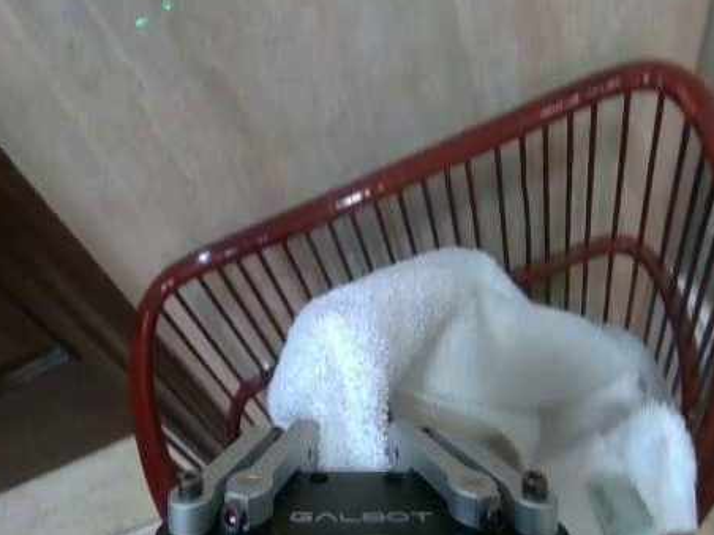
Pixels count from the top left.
* **depth of pixel (x=683, y=2):** 33.2 centimetres
* **more remote of pixel (x=18, y=62) and pixel (x=381, y=117):** Pixel (x=381, y=117)
* **sensor-to-pixel (x=501, y=145) distance:** 35.7 centimetres
* **pixel (x=447, y=73) camera depth:** 33.2 centimetres
* **depth of pixel (x=552, y=100):** 34.3 centimetres
* **pixel (x=261, y=284) depth value:** 42.0 centimetres
